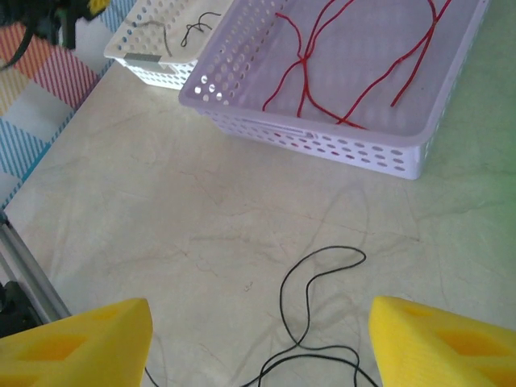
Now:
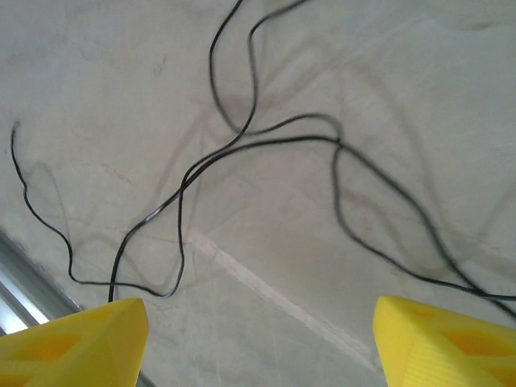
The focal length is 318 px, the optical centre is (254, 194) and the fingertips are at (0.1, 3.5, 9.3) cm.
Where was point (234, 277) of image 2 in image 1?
out of view
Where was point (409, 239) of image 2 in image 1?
out of view
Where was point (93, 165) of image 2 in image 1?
[193, 343]
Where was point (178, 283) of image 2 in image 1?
out of view
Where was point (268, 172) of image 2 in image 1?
[314, 375]
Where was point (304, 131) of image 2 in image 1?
[337, 352]
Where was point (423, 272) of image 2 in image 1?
out of view
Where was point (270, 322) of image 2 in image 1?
out of view
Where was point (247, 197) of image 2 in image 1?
out of view
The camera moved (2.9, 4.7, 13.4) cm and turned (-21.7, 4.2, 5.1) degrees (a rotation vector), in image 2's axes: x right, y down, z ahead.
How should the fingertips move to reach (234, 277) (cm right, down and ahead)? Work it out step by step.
Match in image 1: out of view, so can't triangulate
Estimated depth ≈ 16.6 cm
Right of the camera = (x - centre x) · depth / focal length = (234 - 254) · 16.6 / 318 = -1.0 cm
Down from the camera = (y - centre y) · depth / focal length = (277 - 194) · 16.6 / 318 = 4.3 cm
Offset = (right, down, depth) - fingertips = (-1.0, 4.3, 16.6) - (0.1, 3.5, 9.3) = (-1.1, 0.8, 7.3) cm
Between the fingers? no
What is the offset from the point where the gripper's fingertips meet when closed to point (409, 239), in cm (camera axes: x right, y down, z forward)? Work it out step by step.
Match in image 1: out of view, so can't triangulate
Estimated depth ≈ 13.5 cm
Right of the camera = (x - centre x) · depth / focal length = (409 - 254) · 13.5 / 318 = 6.6 cm
Down from the camera = (y - centre y) · depth / focal length = (239 - 194) · 13.5 / 318 = 1.9 cm
Offset = (right, down, depth) - fingertips = (6.6, 1.9, 13.5) - (0.1, 3.5, 9.3) = (6.5, -1.6, 4.2) cm
Between the fingers? no
